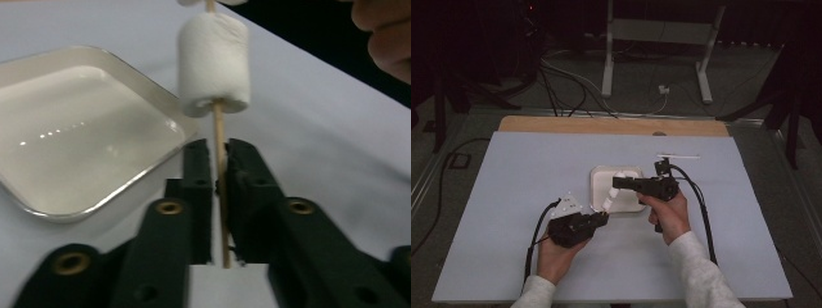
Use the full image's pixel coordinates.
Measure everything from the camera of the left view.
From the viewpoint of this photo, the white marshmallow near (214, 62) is 0.115 metres away.
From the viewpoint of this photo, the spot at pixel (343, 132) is 0.334 metres away.
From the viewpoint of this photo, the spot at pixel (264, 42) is 0.456 metres away.
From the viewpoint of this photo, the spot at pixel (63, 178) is 0.182 metres away.
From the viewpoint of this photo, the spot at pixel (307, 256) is 0.057 metres away.
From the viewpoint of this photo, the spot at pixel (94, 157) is 0.201 metres away.
